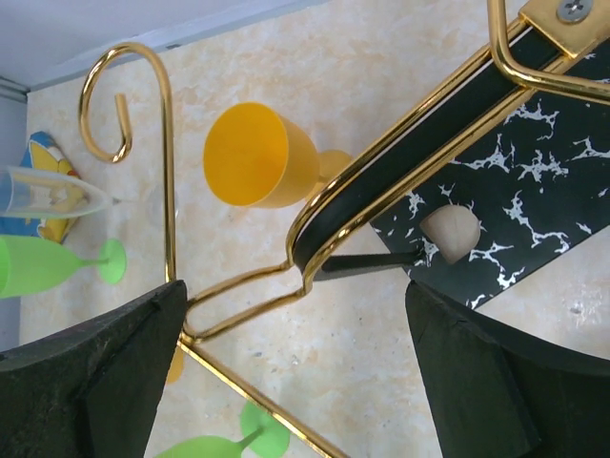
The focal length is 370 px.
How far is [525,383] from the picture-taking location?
0.071m

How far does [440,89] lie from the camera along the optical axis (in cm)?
11.6

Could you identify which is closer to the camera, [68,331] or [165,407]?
[68,331]

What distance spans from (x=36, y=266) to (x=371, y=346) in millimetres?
444

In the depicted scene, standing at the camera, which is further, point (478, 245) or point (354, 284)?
point (354, 284)

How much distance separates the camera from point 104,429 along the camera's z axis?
3.41 inches

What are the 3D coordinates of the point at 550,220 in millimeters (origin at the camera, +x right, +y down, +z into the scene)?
(211, -10, 317)

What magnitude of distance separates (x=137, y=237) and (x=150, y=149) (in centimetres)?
14.0

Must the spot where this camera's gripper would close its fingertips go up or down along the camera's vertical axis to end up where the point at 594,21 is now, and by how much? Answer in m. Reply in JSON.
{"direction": "up", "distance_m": 0.076}

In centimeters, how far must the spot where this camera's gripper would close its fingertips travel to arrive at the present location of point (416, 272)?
25.0

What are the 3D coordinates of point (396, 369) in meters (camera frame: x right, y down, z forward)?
(0.097, 0.146, 0.395)

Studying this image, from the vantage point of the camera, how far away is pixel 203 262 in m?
0.527

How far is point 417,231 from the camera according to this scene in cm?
37.0

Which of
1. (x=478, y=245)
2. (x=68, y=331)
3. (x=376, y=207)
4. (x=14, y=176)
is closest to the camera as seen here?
(x=68, y=331)

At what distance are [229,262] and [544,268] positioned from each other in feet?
1.186

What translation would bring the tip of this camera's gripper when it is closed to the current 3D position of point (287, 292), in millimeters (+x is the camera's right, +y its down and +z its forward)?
(-18, 54, 310)

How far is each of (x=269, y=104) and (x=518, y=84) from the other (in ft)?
1.338

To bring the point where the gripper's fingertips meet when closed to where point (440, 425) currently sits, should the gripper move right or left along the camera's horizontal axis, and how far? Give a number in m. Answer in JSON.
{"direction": "right", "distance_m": 0.045}

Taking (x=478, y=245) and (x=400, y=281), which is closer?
(x=478, y=245)

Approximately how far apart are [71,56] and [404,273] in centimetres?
70.7

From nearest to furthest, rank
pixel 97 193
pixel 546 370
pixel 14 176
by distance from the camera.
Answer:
pixel 546 370, pixel 14 176, pixel 97 193

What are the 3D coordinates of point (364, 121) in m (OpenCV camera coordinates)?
(0.067, -0.124, 0.418)

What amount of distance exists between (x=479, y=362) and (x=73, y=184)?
47.9 centimetres

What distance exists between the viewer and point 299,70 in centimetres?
45.9

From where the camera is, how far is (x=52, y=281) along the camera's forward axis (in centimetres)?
51.9

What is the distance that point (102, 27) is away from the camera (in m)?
0.577

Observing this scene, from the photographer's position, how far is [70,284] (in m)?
0.679
